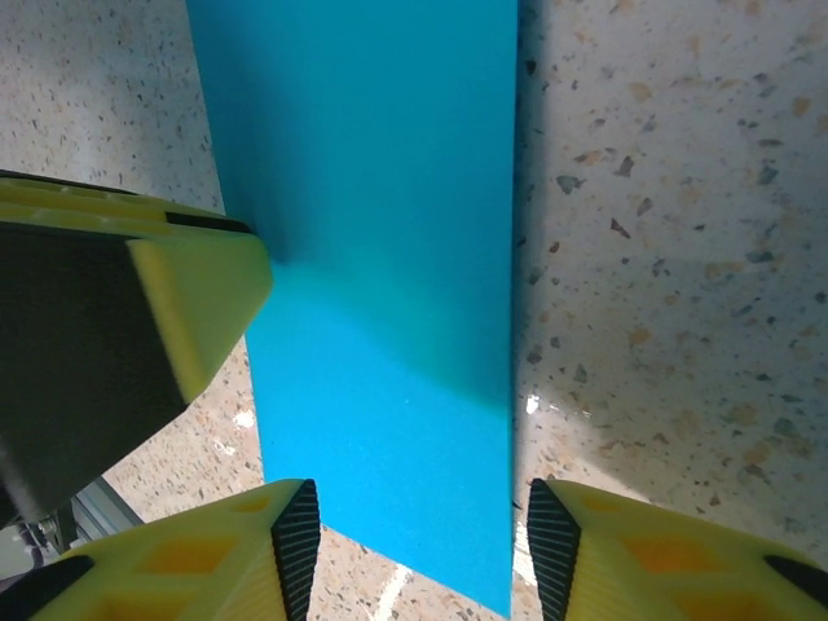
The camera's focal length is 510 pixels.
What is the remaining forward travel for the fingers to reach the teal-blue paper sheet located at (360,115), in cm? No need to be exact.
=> 5
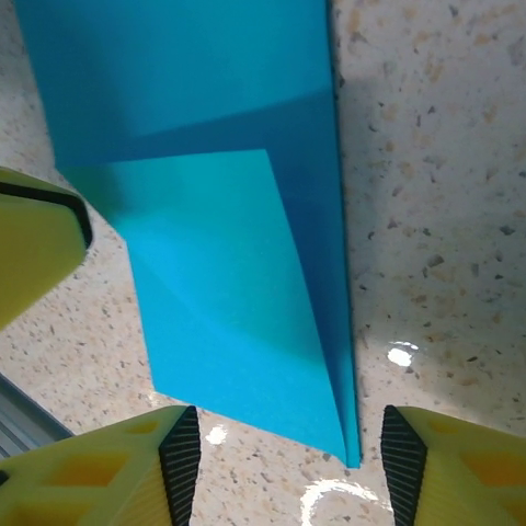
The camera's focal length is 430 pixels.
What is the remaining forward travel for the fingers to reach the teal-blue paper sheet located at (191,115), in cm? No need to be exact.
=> 6
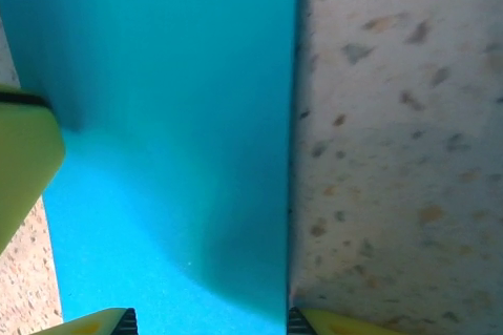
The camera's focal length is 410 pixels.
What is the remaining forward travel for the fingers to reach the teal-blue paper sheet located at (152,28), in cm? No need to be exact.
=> 3
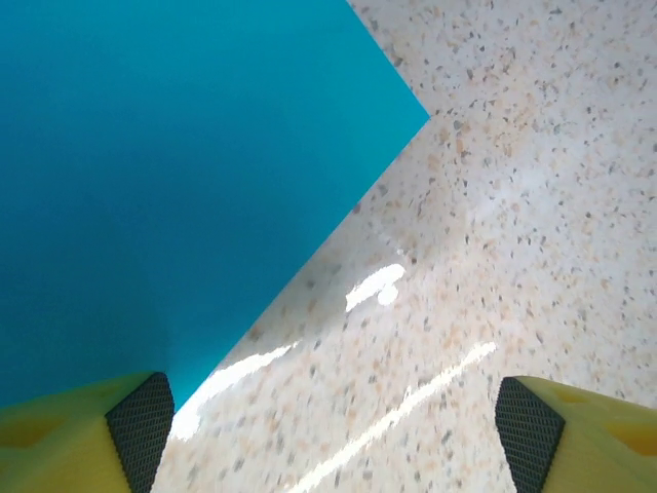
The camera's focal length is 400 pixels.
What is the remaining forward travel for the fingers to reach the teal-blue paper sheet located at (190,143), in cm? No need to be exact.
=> 3
